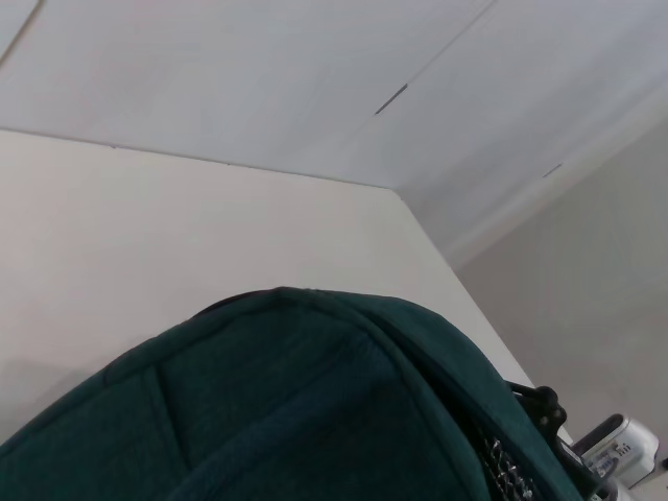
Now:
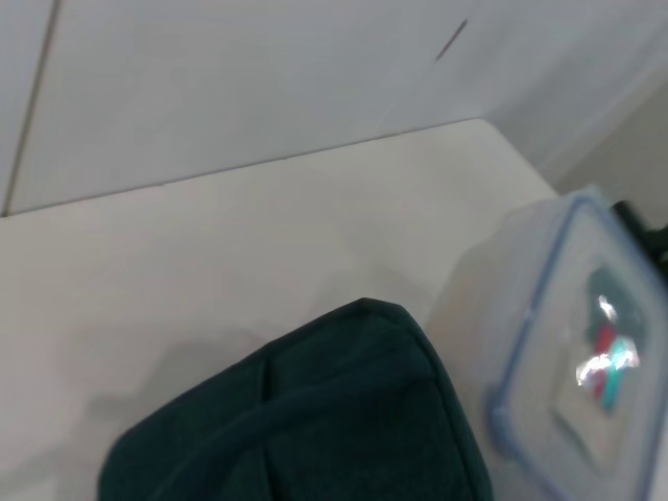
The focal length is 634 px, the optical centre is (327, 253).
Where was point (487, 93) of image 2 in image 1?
[404, 167]
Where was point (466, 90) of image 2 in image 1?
[388, 156]
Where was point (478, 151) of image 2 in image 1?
[389, 216]
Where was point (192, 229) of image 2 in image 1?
[136, 195]
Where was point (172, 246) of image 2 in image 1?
[116, 204]
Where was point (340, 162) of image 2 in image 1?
[274, 185]
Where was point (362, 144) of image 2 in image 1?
[294, 177]
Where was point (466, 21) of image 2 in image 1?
[406, 85]
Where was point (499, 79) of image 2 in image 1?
[415, 156]
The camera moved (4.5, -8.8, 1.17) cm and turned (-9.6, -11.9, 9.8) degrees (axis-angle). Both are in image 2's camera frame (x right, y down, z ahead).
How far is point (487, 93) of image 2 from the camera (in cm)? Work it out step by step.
Match in image 1: (404, 167)
Lens distortion: small
Corrected for the turn = (404, 167) rotated by (9.6, 11.9, -9.8) degrees = (522, 23)
Disparity in y = 23 - 93 = -70 px
Pixels from centre = 23 - 253 = -230 px
Depth = (focal length * move down - pixels from centre * move ahead) / disparity = (634 * (-8.8) - (-230) * 1.17) / (-70) = (-5579.2 - (-269.1)) / (-70) = -5310.1 / (-70) = 75.9 cm
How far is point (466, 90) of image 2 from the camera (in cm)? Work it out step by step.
Match in image 1: (388, 156)
Lens distortion: small
Corrected for the turn = (388, 156) rotated by (9.6, 11.9, -9.8) degrees = (502, 15)
Disparity in y = 15 - 90 = -75 px
Pixels from centre = 15 - 253 = -238 px
Depth = (focal length * move down - pixels from centre * move ahead) / disparity = (634 * (-8.8) - (-238) * 1.17) / (-75) = (-5579.2 - (-278.46)) / (-75) = -5300.74 / (-75) = 70.7 cm
